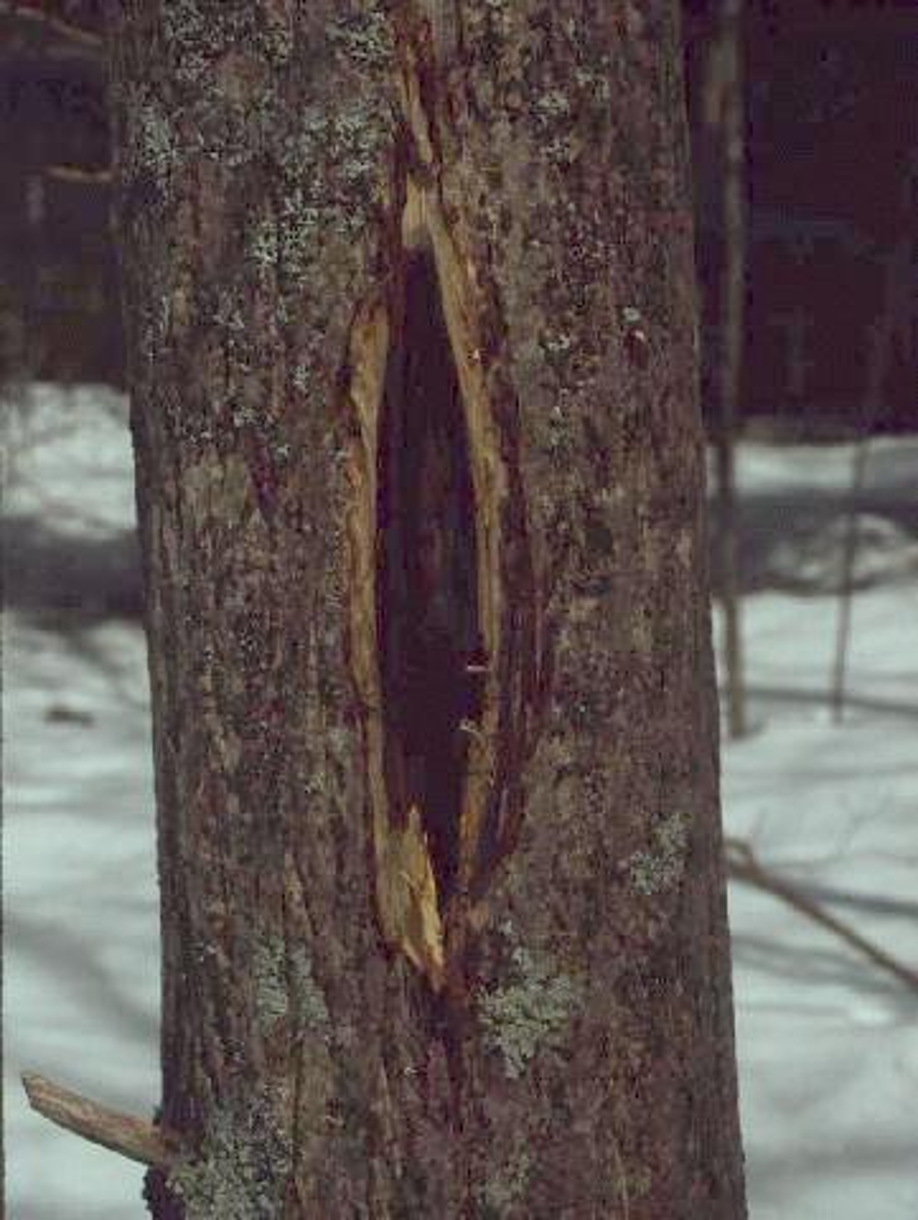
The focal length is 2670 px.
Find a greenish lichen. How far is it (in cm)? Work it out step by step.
Location: (527, 1010)
Opposite edges: (504, 1068), (548, 962)
Apparent size = √((548 - 504)² + (1068 - 962)²) = 115 px
Real size ≈ 5.5 cm
Distance from the camera = focal length × real size / apparent size = 2670 × 5.5 / 115 = 127.7 cm
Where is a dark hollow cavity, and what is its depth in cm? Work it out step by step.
Location: (428, 573)
Opposite edges: (418, 252), (443, 898)
Apparent size = √((443 - 418)² + (898 - 252)²) = 646 px
Real size ≈ 30.3 cm
Distance from the camera = focal length × real size / apparent size = 2670 × 30.3 / 646 = 125.2 cm
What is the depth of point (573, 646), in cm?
127.0
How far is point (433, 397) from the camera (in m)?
1.241
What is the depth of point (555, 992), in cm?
128.5
